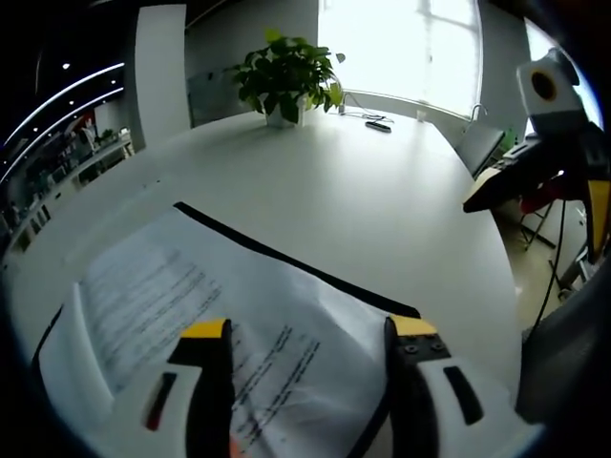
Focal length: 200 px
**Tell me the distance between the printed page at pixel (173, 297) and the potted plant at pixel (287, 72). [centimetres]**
60 centimetres.

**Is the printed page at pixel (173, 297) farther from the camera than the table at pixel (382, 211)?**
No.

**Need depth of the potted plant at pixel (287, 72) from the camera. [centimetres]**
45 centimetres.

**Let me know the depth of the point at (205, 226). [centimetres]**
20 centimetres.

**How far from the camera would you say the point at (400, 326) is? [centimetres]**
8 centimetres.

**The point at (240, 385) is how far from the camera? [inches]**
3 inches.

